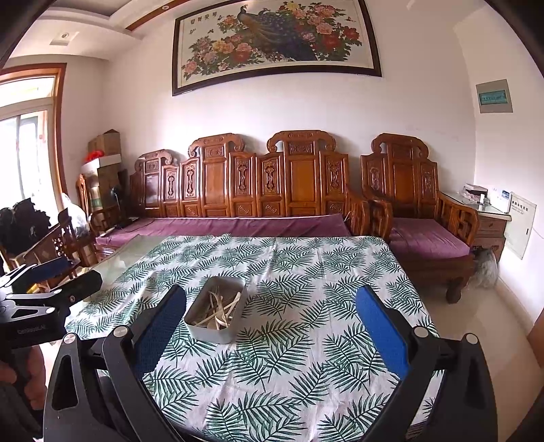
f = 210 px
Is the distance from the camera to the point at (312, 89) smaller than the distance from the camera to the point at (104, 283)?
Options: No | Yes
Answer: No
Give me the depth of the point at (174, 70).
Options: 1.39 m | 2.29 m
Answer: 1.39 m
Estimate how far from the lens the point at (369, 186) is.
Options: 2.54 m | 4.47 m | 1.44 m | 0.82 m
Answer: 1.44 m
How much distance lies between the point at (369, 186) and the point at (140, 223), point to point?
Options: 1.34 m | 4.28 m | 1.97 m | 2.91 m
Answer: 1.97 m
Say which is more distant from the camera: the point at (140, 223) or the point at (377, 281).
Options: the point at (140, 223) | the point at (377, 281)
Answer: the point at (140, 223)
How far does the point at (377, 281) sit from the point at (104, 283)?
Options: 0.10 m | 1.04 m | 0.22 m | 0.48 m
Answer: 1.04 m
